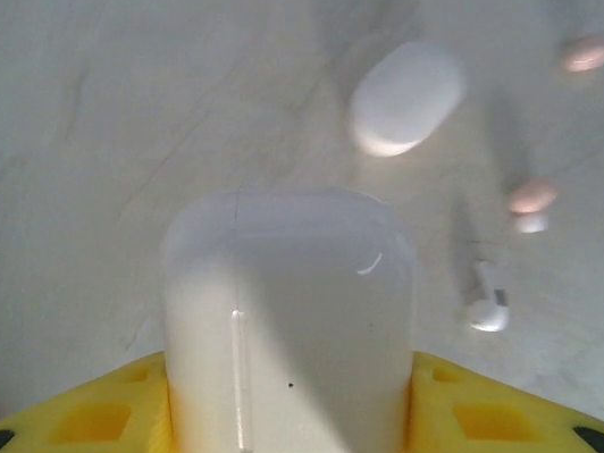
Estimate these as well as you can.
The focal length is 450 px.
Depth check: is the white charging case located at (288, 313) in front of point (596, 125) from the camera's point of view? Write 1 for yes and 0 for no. 1
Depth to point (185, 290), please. 6.8 cm
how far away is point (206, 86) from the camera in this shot 22.5 cm
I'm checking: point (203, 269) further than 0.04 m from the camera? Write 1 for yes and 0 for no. 1
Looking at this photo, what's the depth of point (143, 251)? 20.7 cm
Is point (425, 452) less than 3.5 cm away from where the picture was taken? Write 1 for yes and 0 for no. 0
